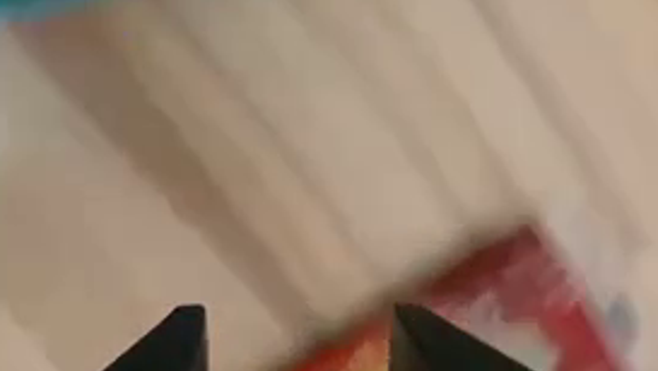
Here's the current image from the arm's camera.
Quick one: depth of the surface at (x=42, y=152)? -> 27.4 cm
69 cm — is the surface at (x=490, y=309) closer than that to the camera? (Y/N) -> Y
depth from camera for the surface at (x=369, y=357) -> 29.5 cm
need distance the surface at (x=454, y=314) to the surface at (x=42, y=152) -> 16.5 cm
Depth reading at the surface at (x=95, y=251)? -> 28.2 cm
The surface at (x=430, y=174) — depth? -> 30.4 cm
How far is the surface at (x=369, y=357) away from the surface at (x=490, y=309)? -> 4.9 cm
